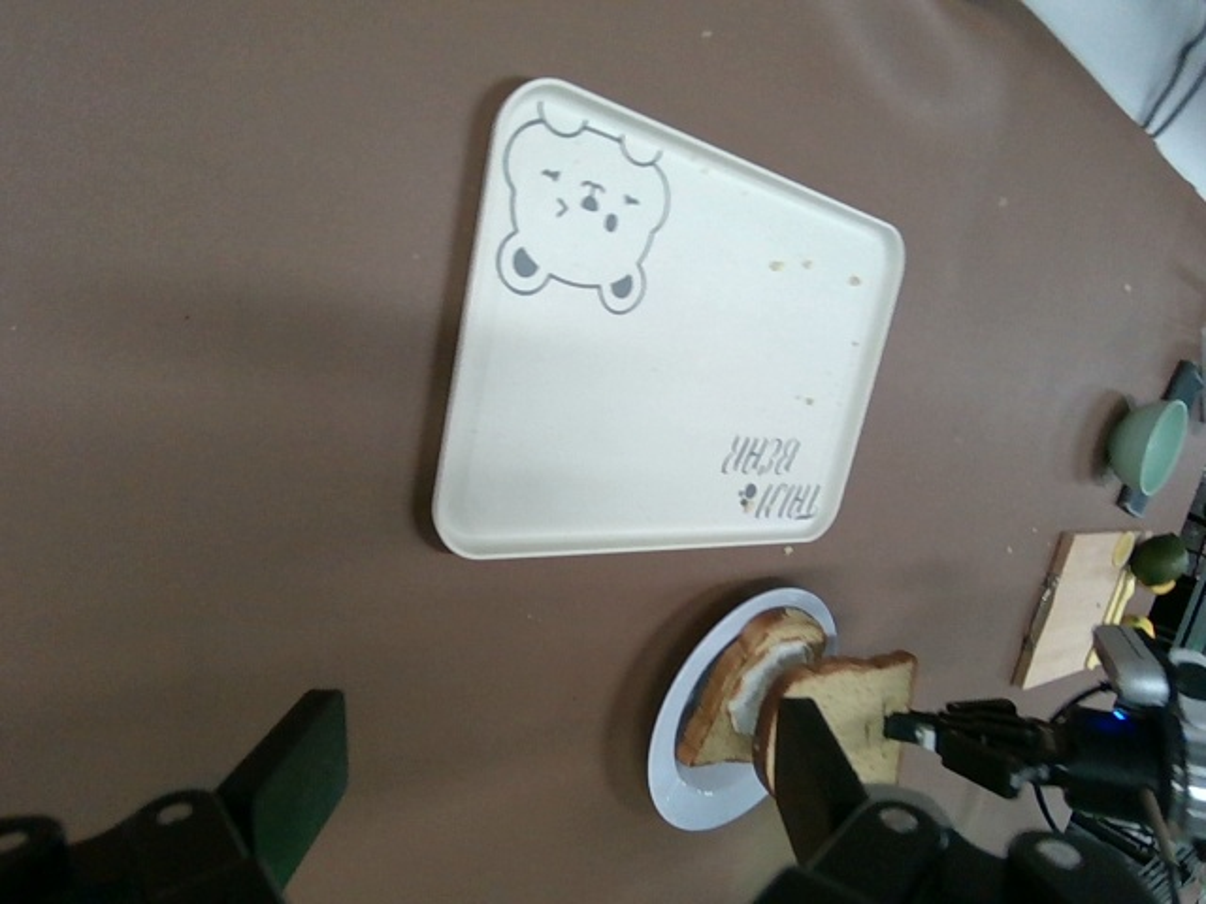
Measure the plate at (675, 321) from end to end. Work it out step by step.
Real size ≈ 27.0 cm
Endpoints: (641, 549), (706, 144)
Size in the image = √((706 − 641)² + (549 − 144)²) = 410 px
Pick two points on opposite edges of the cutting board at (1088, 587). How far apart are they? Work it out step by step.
Real size ≈ 23.1 cm
Endpoints: (1058, 677), (1106, 534)
Size in the image = √((1106 − 1058)² + (677 − 534)²) = 151 px
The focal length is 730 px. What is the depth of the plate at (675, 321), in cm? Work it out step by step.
Depth = focal length × real size ÷ size in the image = 730 × 27.0 ÷ 410 = 48.1 cm
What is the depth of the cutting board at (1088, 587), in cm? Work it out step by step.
Depth = focal length × real size ÷ size in the image = 730 × 23.1 ÷ 151 = 111.7 cm
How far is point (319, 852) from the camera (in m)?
0.430
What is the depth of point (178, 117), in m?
0.297
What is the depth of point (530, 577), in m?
0.470
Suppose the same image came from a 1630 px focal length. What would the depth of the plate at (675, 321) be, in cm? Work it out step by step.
Depth = focal length × real size ÷ size in the image = 1630 × 27.0 ÷ 410 = 107.3 cm
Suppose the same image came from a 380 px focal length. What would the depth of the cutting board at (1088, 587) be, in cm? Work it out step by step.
Depth = focal length × real size ÷ size in the image = 380 × 23.1 ÷ 151 = 58.1 cm
